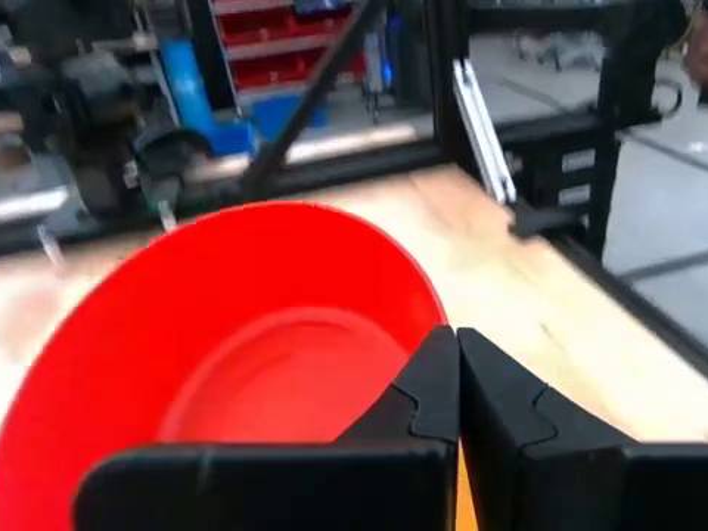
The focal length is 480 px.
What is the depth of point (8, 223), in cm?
49.2
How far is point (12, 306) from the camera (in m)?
0.382
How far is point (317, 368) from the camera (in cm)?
15.9
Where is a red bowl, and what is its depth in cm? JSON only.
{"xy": [242, 338], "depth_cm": 16.7}
